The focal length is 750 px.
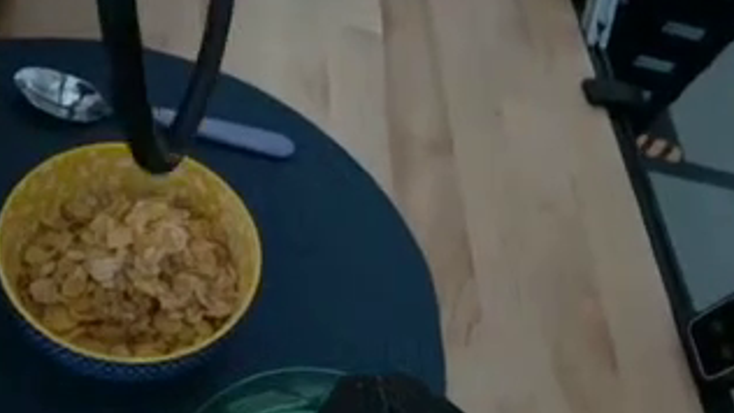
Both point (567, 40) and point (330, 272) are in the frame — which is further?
point (567, 40)

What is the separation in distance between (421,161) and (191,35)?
182 millimetres

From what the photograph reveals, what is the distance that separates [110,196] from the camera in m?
0.377

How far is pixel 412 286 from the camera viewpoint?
45.5 centimetres

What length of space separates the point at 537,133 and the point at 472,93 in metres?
0.059

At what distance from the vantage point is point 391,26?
0.616 metres

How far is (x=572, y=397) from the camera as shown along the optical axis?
45.2 cm

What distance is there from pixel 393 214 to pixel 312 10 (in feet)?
0.647

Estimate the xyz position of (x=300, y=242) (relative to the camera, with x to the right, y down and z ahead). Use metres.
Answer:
(-0.040, 0.022, 0.448)

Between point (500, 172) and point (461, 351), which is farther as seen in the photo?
point (500, 172)

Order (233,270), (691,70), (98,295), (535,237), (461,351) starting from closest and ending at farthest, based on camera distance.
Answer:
(98,295) < (233,270) < (461,351) < (535,237) < (691,70)

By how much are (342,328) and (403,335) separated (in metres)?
0.037

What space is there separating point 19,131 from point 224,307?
17.3 centimetres

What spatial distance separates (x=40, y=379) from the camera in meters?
0.343

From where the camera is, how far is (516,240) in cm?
51.7

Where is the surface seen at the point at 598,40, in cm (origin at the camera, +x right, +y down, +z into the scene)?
(20.7, -14.8, 70.8)

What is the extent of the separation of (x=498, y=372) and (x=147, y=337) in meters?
0.212

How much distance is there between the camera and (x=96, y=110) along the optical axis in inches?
17.60

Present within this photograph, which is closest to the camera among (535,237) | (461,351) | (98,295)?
(98,295)

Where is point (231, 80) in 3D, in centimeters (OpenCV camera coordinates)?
(-9.1, -8.4, 50.8)

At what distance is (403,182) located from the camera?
20.19 inches

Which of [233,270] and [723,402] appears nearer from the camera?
[233,270]

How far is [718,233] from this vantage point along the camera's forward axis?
6.808 feet
